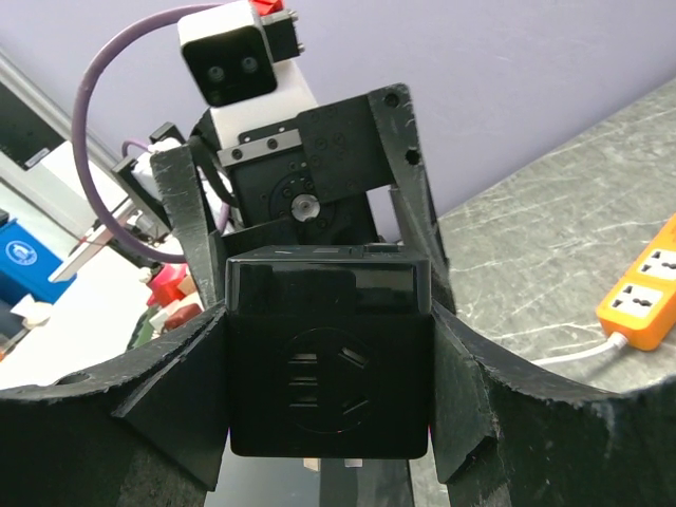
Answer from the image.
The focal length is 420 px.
When you look at this picture and think about how far things are from the camera, which would you say is nearer, point (359, 362) or point (161, 308)?
Should be point (359, 362).

Depth of point (160, 277) from the viewer in meters?
It's 1.202 m away.

Determine whether point (307, 374) is positioned at a distance of less than 0.09 m from the camera. Answer yes or no.
No

Compare the depth of point (459, 180) and point (556, 47); which is closer to the camera?
Should be point (556, 47).

Work out how far point (462, 157) is from the camera's viewpoint. Give it in meters.
The camera is 0.763 m from point (462, 157).

Distance of point (359, 362) relative to point (307, 374) in meters?
0.015 m

